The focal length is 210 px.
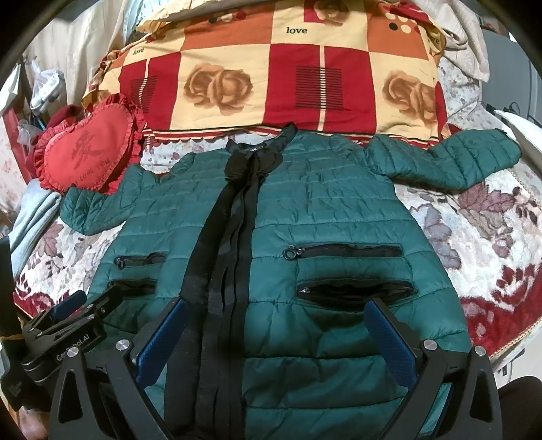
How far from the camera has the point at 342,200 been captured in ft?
0.824

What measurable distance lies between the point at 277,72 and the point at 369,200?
428 millimetres

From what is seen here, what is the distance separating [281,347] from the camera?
6.02 inches

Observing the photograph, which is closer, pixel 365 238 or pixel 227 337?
pixel 227 337

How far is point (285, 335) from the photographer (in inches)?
6.22

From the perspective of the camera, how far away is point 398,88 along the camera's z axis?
1.194 ft

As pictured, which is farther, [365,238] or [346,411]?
[365,238]

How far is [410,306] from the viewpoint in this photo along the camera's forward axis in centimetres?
14.8

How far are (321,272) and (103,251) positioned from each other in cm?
40.8

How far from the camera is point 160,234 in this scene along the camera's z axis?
267 millimetres

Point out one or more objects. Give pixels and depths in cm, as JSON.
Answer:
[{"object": "black placket", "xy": [230, 244], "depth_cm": 22.9}]

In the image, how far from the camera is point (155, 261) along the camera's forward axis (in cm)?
23.2

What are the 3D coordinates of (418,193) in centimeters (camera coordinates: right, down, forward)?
(25.4, -8.2, 29.5)

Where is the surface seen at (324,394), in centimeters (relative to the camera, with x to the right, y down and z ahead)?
(4.0, 12.2, 12.8)

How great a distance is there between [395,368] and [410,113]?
1.896 ft

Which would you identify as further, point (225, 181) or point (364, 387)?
point (225, 181)

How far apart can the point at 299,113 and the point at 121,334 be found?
545mm

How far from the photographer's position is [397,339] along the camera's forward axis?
0.225 feet
